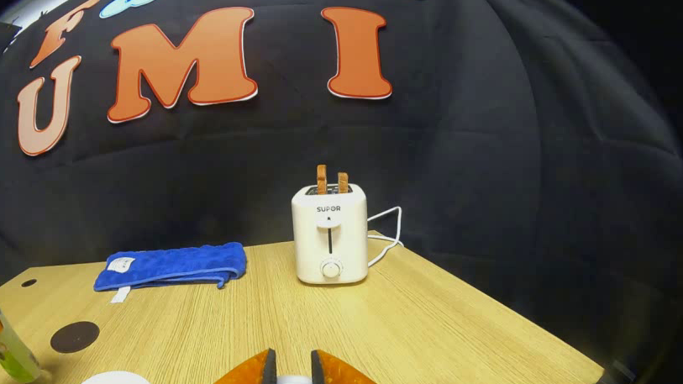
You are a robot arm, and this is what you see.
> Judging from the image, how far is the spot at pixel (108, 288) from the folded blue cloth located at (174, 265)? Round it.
The distance is about 7 in.
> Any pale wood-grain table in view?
Yes.
